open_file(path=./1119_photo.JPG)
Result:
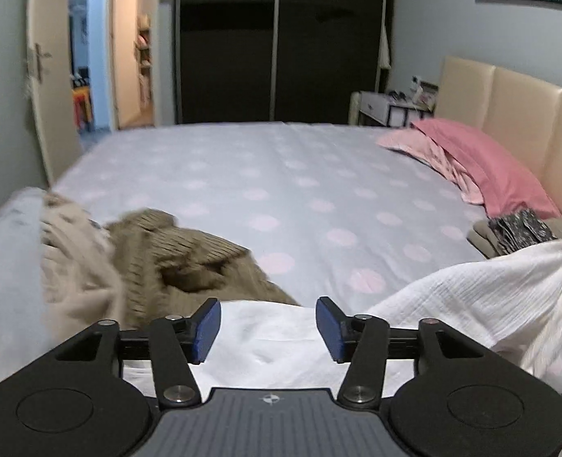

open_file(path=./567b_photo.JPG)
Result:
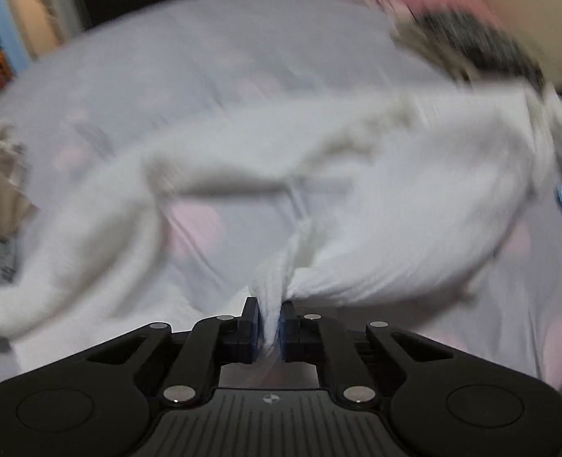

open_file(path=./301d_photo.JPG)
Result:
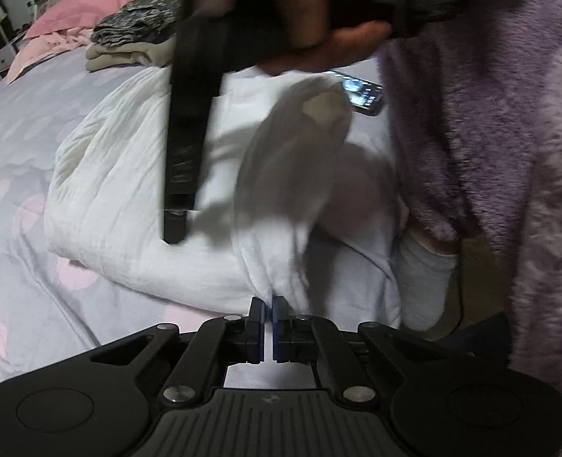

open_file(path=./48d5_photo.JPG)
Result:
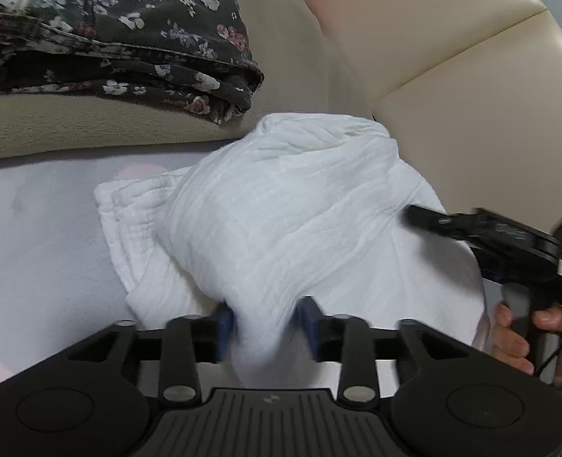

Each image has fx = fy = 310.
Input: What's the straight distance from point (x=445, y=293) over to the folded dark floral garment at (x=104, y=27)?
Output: Approx. 11.5 inches
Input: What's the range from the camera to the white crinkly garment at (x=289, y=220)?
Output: Approx. 5.9 inches
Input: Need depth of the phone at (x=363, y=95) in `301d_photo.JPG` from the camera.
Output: Approx. 13.7 inches
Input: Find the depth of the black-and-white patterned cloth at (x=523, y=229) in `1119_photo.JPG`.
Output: Approx. 23.2 inches
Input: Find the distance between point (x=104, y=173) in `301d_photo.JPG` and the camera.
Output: Approx. 8.7 inches
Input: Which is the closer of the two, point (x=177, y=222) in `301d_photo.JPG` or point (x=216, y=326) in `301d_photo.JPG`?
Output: Point (x=216, y=326) in `301d_photo.JPG`
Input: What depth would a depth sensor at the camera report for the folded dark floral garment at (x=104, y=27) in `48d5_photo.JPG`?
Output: Approx. 4.6 inches
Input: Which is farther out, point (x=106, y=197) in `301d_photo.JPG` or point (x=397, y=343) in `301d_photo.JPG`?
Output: Point (x=106, y=197) in `301d_photo.JPG`
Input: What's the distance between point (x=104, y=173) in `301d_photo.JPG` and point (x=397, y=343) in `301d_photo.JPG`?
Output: Approx. 9.5 inches
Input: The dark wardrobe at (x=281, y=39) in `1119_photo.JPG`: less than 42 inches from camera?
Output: No
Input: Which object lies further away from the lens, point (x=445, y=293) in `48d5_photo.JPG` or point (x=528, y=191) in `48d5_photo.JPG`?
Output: Point (x=528, y=191) in `48d5_photo.JPG`
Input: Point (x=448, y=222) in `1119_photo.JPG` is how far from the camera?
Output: Approx. 30.8 inches
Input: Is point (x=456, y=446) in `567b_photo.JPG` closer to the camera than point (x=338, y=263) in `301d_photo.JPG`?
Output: Yes
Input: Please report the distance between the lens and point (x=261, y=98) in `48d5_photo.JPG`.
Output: Approx. 9.5 inches
